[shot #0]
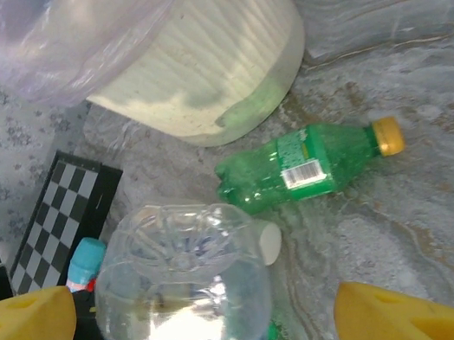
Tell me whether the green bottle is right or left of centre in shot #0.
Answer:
right
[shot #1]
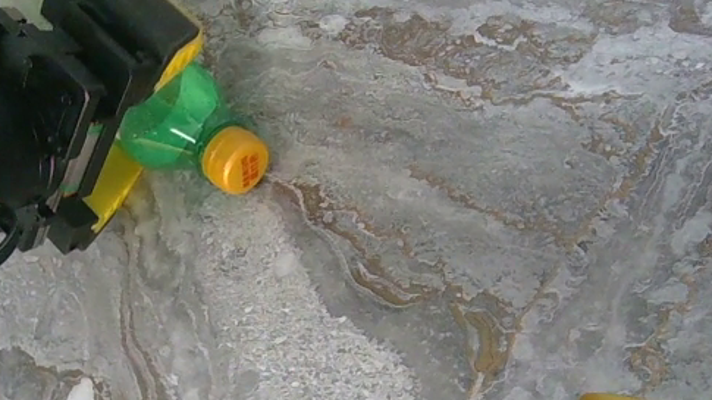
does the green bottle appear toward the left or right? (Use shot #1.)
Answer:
left
